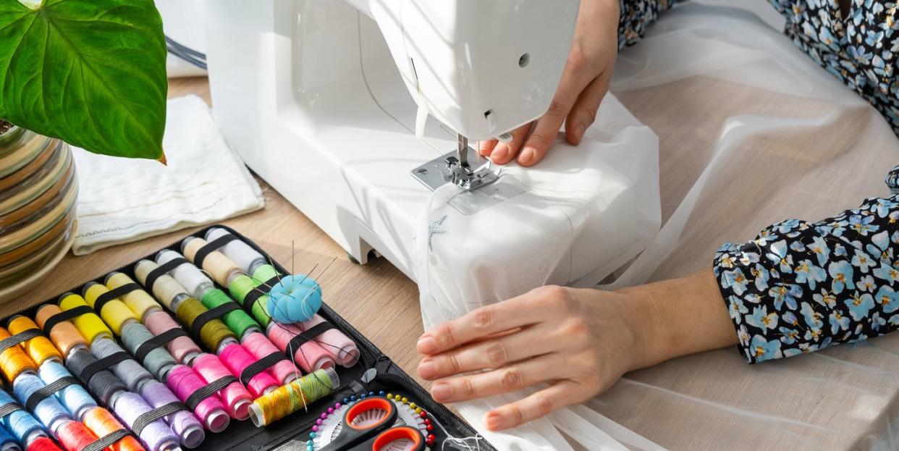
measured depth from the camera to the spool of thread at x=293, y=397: 69.0cm
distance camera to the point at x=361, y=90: 82.3cm
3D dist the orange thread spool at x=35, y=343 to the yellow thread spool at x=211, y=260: 10.9cm
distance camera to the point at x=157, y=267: 77.2cm
